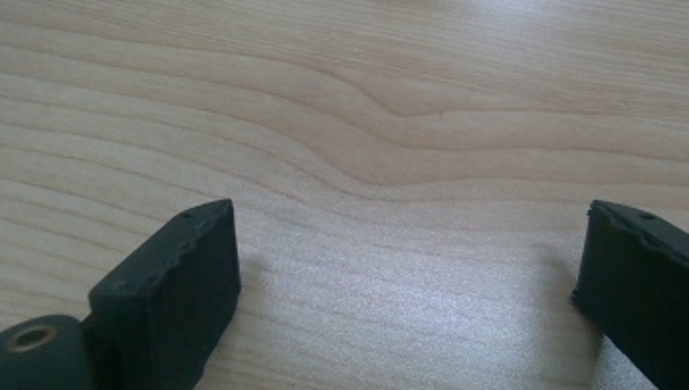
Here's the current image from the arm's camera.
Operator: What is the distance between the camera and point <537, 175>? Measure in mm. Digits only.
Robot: 117
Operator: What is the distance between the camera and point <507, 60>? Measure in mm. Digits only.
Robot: 137
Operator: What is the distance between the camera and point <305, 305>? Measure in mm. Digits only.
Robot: 104
